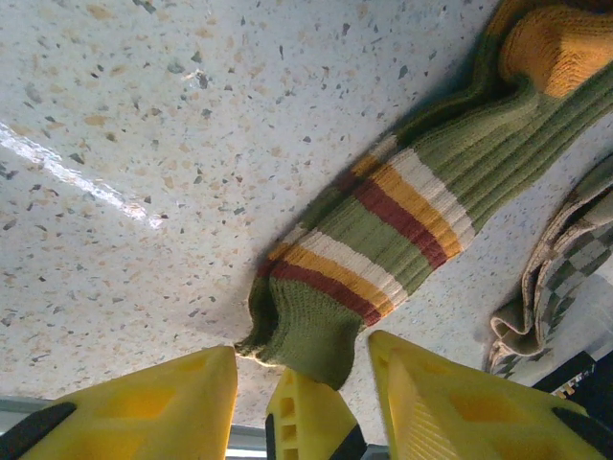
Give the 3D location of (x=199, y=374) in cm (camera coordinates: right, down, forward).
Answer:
(-2.1, 2.9, 7.4)

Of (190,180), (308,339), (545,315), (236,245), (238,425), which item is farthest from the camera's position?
(545,315)

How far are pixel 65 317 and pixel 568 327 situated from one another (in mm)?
481

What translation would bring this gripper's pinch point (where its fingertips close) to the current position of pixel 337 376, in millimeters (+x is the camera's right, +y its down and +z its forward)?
(14, 39, 93)

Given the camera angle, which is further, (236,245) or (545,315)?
(545,315)

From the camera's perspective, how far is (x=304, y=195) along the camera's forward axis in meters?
0.142

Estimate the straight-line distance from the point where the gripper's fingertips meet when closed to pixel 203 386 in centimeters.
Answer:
3.2

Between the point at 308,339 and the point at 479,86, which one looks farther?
the point at 308,339

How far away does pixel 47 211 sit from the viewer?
107mm

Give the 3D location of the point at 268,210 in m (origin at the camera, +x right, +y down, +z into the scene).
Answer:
(-0.014, -0.007, 0.140)

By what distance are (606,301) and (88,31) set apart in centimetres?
51.9

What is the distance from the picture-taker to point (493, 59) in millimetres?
132

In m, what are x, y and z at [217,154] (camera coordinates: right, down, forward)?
(-0.028, -0.024, 0.118)

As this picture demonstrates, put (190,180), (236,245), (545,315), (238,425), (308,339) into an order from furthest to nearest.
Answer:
(545,315)
(238,425)
(308,339)
(236,245)
(190,180)

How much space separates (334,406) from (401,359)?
0.141 meters

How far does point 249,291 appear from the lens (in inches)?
6.48

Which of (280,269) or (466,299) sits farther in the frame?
(466,299)

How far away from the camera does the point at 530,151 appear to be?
0.163 meters

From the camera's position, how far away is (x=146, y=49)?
0.304ft

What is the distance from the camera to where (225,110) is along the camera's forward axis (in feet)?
0.362

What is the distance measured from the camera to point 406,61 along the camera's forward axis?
4.91 inches

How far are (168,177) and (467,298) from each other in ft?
0.728

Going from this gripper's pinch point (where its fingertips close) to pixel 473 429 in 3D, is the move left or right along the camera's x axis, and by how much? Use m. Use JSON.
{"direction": "right", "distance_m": 0.024}

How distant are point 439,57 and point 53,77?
11.6cm

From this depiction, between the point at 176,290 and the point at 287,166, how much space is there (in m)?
0.066

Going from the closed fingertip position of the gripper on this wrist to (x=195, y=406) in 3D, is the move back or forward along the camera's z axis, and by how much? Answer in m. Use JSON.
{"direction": "back", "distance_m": 0.030}

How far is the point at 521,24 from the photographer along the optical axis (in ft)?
0.406
